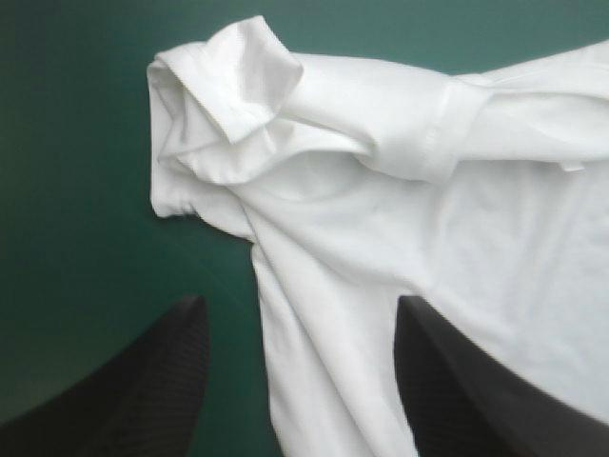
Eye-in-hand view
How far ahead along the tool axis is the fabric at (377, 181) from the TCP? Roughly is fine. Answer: 18 cm in the pointing direction.
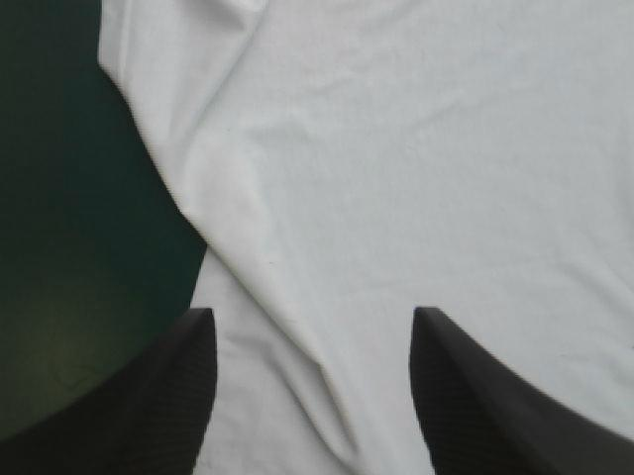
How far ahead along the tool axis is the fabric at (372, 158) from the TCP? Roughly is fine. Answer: 20 cm in the pointing direction.
